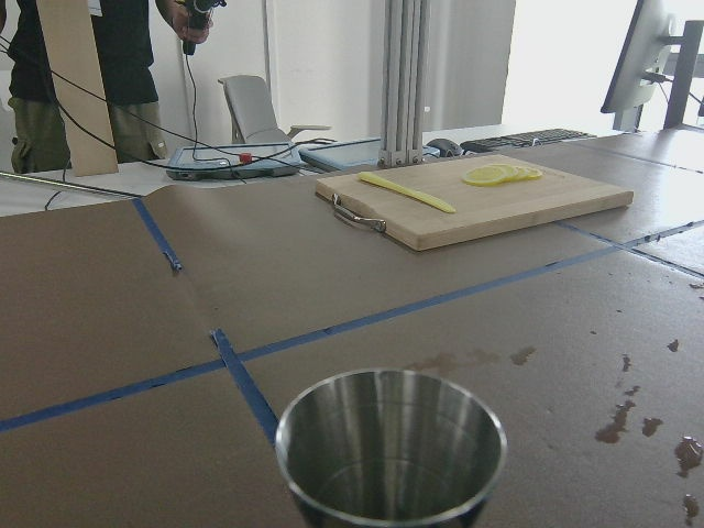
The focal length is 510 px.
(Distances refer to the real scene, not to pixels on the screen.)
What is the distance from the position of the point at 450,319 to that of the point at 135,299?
24.7 cm

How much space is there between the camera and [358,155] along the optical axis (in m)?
1.22

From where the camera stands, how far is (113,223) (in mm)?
568

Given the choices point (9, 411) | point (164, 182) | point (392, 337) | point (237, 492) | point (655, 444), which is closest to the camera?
point (237, 492)

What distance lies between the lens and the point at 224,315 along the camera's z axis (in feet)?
1.27

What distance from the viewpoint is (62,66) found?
105.4 centimetres

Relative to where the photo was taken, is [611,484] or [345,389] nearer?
[345,389]

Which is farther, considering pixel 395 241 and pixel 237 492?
pixel 395 241

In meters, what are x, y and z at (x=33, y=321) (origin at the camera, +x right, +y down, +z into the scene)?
(-0.235, 0.041, 0.377)

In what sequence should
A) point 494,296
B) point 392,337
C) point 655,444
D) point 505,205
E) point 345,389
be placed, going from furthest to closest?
point 505,205, point 494,296, point 392,337, point 655,444, point 345,389

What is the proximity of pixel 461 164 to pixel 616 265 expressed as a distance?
1.093 feet

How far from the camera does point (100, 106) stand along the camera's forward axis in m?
1.11

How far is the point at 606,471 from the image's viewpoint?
251 mm

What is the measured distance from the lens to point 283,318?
0.38 metres

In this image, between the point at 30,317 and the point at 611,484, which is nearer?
the point at 611,484

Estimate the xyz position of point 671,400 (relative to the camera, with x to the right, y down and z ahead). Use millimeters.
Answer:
(187, 79, 299)

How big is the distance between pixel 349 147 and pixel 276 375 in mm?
1041

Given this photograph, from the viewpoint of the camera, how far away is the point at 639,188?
71.3 centimetres

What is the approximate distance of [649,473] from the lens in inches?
9.81

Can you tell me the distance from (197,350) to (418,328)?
0.509ft

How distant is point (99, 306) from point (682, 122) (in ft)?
4.47

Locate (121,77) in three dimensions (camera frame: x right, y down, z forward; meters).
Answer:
(-0.659, -0.541, 1.458)

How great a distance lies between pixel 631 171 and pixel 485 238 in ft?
1.40
